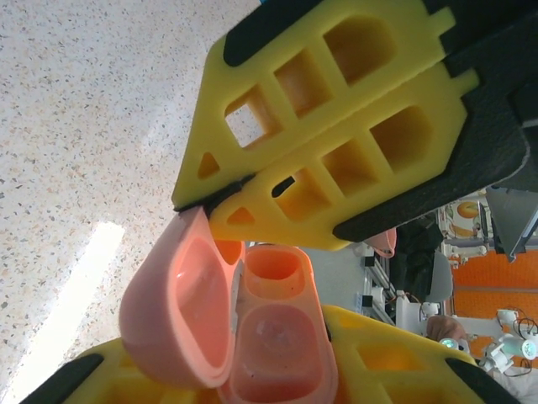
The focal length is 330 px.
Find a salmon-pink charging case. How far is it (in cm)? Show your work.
Pixel: (200, 290)
Endpoints: (134, 276), (335, 360)
Apparent size = √((335 − 134)² + (360 − 276)²) = 218 px
Actual size ≈ 3.8 cm
Depth = focal length × actual size / apparent size = 330 × 3.8 / 218 = 5.8 cm
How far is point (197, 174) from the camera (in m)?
0.070
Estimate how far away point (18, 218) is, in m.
0.221
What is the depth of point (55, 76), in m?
0.251
